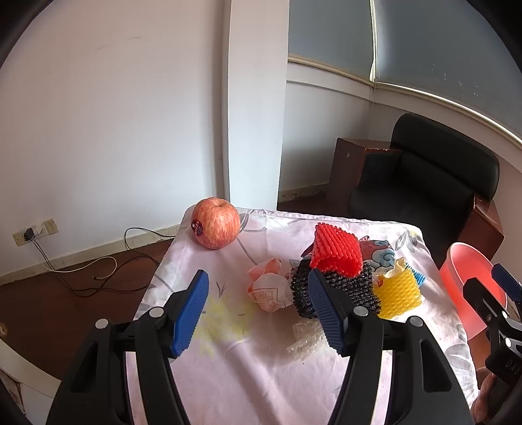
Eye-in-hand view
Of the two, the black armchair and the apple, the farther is the black armchair.
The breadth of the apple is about eight centimetres.
